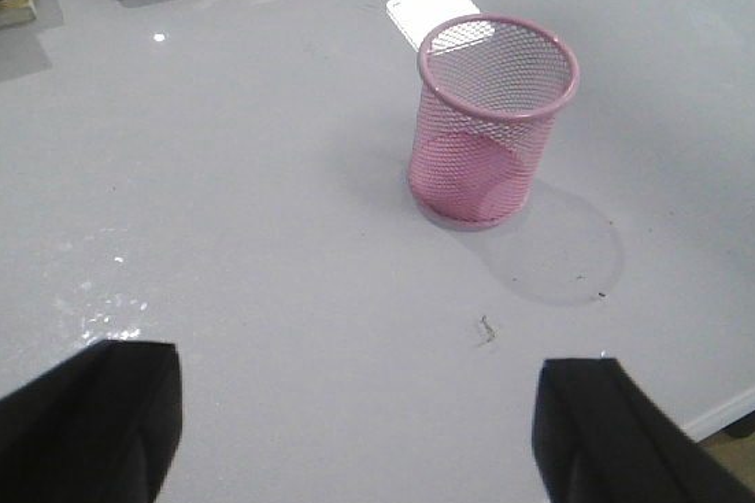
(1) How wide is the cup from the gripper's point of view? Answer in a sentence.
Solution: The cup is roughly 3.0 inches across.
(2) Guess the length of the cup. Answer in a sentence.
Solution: The overall length of the cup works out to 5.0 inches.
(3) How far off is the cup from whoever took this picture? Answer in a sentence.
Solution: The camera is separated from the cup by 13.9 inches.
